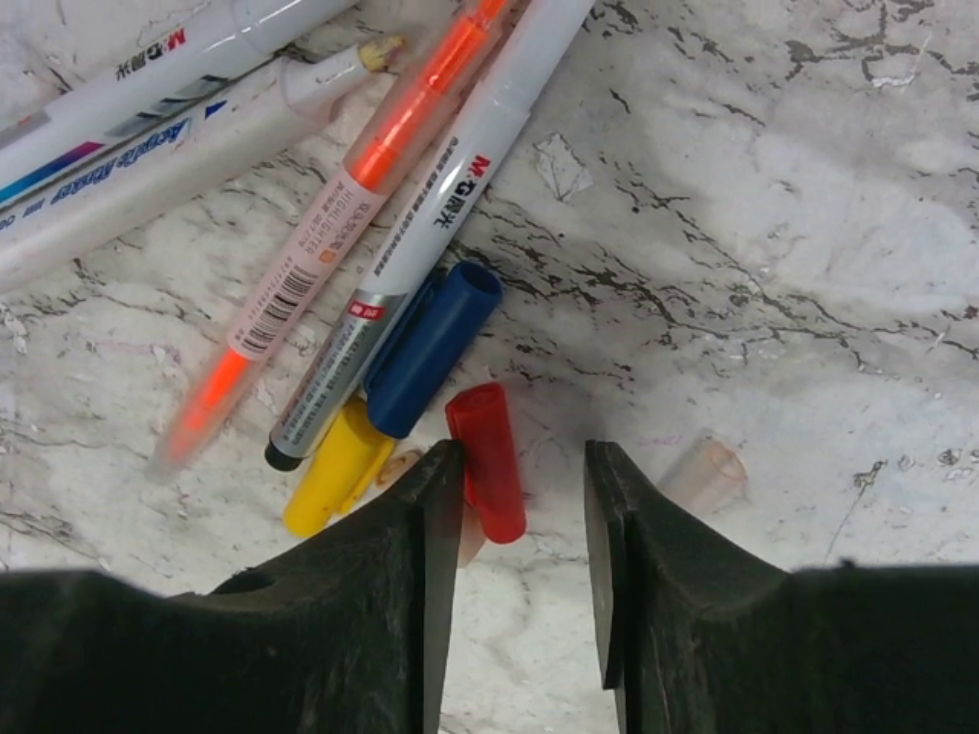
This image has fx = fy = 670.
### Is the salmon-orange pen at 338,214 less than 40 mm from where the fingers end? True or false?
false

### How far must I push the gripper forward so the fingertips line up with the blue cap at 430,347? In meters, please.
0.007 m

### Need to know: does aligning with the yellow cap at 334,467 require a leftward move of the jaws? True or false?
true

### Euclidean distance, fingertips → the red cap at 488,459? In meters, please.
0.008 m

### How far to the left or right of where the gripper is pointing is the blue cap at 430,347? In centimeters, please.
left: 1.8 cm

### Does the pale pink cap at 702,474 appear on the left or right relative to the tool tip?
right

